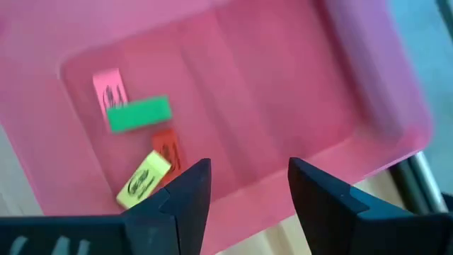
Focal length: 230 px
Range to the pink bin at pixel (x=282, y=73) in centimeters? Tell me briefly.
Answer:
The depth is 22 cm.
To center the gripper's aim on the yellow eraser at pixel (x=151, y=171), which vertical direction in the camera picture? Tell me briefly.
Answer:
Nudge it down.
How much does the wrist need to advance for the fingertips to be even with the green eraser at pixel (x=148, y=112) in centimeters? Tell me briefly.
Answer:
Roughly 9 cm.
How far must I translate sideways so my jaws align with the pink bin at pixel (x=282, y=73) in centimeters? Tell me briefly.
Answer:
I'd say 4 cm to the right.
